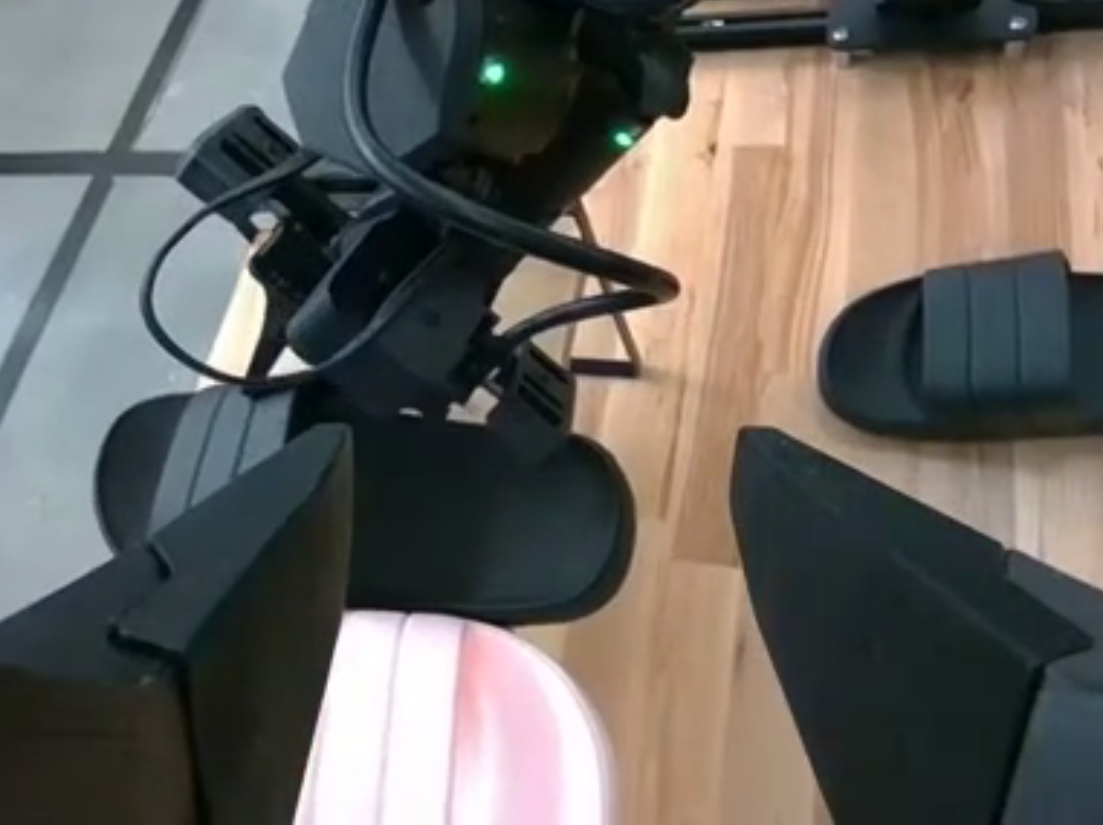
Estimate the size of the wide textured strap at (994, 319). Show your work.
Physical size ≈ 8.0 cm
Opposite edges: (994, 261), (994, 409)
Size in pixels = 409 - 261 = 148 px
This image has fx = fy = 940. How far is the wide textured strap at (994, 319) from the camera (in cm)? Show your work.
Depth = focal length * physical size / size in pixels = 940 * 8.0 / 148 = 50.8 cm
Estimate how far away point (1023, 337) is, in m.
0.474
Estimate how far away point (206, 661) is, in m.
0.060
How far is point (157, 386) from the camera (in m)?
1.875
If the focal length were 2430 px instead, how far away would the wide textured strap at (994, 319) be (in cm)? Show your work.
Depth = focal length * physical size / size in pixels = 2430 * 8.0 / 148 = 131.4 cm
